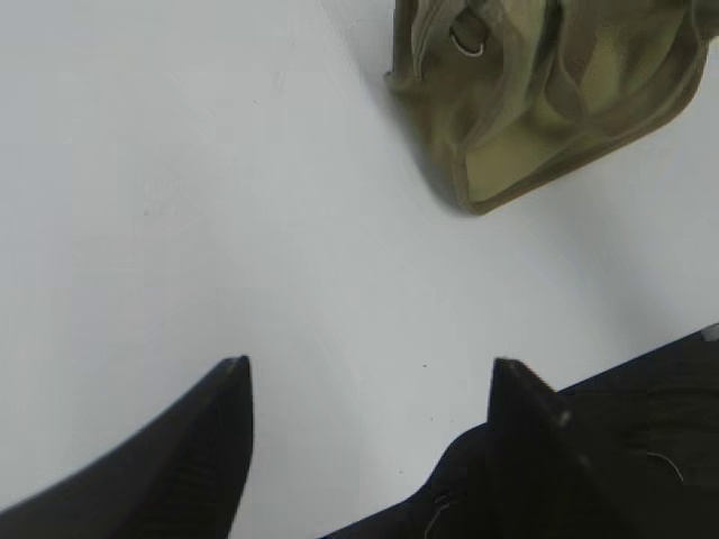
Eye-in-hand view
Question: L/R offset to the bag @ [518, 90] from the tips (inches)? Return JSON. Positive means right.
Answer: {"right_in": 3.6}

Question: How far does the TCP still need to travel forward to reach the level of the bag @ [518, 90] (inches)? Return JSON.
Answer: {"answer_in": 9.6}

